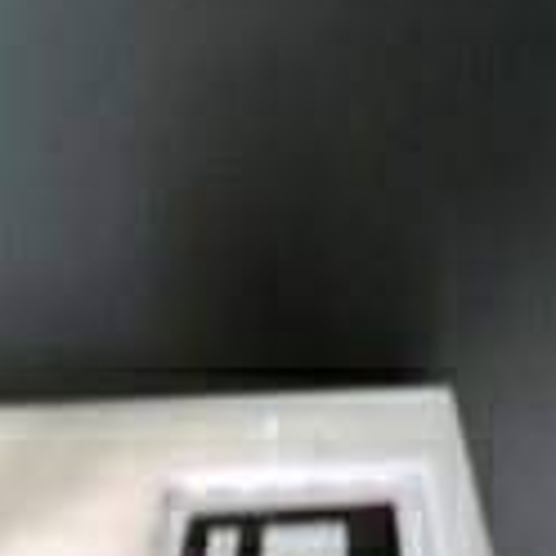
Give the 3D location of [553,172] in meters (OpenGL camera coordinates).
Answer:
(0.038, 0.008, -0.094)

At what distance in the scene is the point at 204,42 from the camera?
0.304 ft

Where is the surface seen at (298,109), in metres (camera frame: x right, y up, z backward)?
(0.003, 0.012, -0.094)

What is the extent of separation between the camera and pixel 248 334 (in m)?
0.099

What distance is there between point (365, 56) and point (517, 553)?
48mm

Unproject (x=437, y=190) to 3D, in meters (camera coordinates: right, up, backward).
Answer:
(0.022, 0.007, -0.095)

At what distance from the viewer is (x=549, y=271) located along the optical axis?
0.096 m

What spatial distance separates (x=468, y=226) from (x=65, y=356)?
56mm

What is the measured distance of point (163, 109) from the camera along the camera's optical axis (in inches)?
3.71

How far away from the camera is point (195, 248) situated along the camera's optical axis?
0.097m

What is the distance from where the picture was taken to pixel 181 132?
3.73 inches

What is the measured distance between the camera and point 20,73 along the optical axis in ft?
0.309

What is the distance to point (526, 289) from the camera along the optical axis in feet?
0.316

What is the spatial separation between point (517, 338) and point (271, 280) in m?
0.035

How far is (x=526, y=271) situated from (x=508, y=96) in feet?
0.046

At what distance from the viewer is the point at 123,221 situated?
97 mm
